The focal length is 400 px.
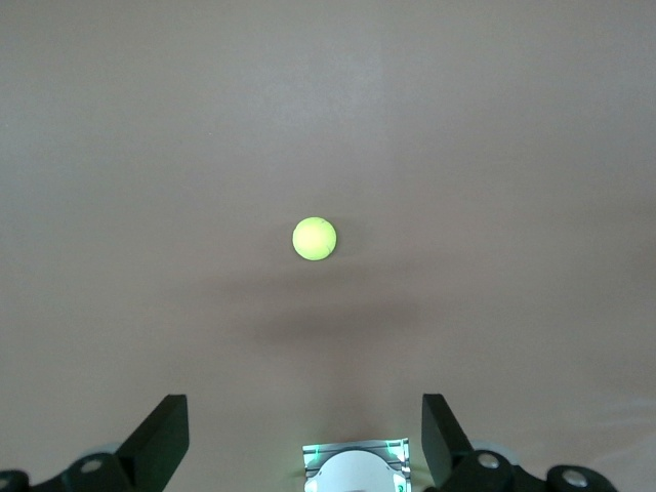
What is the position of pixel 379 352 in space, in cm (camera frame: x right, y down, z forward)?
(8.2, 17.2, 67.1)

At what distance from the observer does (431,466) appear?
5.43 inches

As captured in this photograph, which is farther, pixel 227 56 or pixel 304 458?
pixel 304 458

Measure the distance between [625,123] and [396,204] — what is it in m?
0.365

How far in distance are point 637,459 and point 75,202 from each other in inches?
41.85

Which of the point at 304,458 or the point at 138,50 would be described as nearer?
the point at 138,50

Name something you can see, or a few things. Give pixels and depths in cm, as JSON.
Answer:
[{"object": "ball", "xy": [314, 239], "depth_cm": 59.0}]

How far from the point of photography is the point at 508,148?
601 mm

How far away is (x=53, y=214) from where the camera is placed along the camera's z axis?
2.029ft

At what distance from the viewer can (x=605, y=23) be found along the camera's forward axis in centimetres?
56.5

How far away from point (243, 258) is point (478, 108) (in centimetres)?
42.7

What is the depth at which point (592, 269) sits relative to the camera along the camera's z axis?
0.643 metres

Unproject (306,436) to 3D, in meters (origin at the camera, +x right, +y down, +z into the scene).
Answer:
(-0.043, 0.331, 0.705)

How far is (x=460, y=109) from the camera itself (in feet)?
1.932

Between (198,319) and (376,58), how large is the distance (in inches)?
19.36

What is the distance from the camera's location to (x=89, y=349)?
2.184ft

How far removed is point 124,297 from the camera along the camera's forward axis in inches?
25.48

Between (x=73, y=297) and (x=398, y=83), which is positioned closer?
(x=398, y=83)
